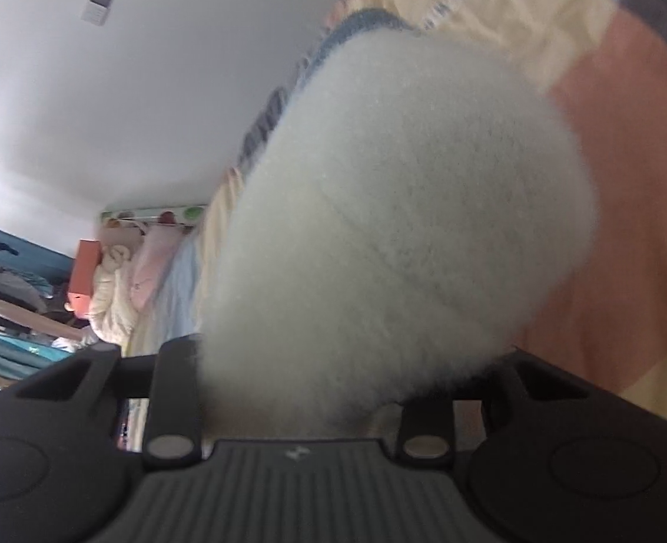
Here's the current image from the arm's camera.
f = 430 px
Is point column 83, row 263 in front of point column 308, row 277, as seen from the camera? True or false?

false

How much distance separates the camera from point column 148, row 255? Give it in metres. Number only.

1.88

Tell me the distance from the viewpoint to point column 274, row 12. Give it in metres. Number only.

1.41

